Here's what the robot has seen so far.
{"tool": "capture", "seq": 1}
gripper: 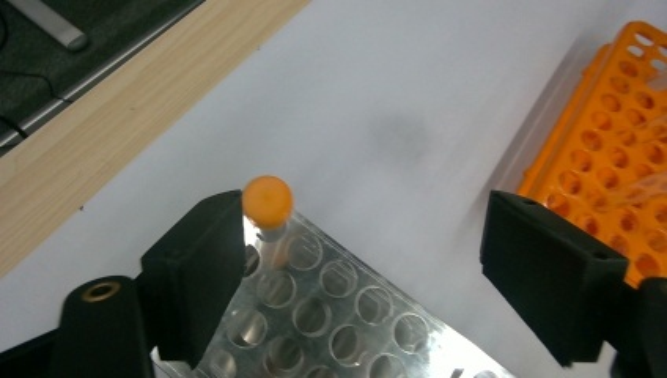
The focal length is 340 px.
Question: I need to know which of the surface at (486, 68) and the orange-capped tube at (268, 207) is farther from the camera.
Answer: the surface at (486, 68)

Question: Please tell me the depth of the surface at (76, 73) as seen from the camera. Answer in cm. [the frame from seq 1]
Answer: 104.5 centimeters

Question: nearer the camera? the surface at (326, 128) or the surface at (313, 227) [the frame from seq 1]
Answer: the surface at (313, 227)

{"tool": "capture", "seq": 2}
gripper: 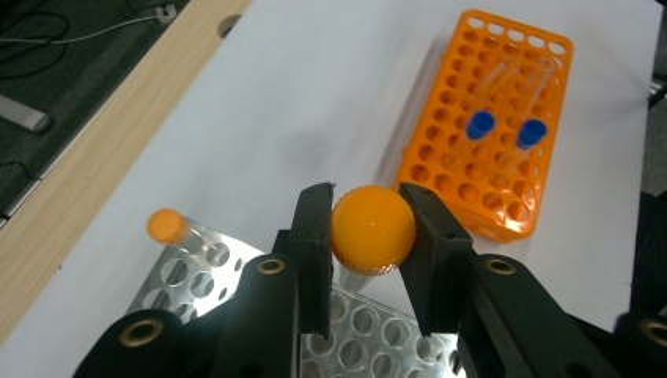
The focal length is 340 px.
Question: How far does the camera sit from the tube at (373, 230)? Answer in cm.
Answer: 8.5 centimeters

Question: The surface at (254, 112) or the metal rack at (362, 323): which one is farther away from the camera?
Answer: the surface at (254, 112)

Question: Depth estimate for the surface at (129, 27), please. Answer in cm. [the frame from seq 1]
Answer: 112.0 centimeters

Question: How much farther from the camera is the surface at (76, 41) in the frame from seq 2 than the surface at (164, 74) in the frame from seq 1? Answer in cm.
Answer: 96.0 centimeters

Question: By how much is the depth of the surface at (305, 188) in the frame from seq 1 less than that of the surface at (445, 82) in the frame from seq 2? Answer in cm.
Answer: 7.8 centimeters

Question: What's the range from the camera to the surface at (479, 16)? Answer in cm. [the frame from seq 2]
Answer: 37.9 centimeters

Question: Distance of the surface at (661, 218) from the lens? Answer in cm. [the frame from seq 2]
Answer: 44.3 centimeters

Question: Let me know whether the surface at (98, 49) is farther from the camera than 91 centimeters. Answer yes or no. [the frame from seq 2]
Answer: yes

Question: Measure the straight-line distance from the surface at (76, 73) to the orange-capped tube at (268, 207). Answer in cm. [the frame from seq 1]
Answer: 124.4 centimeters

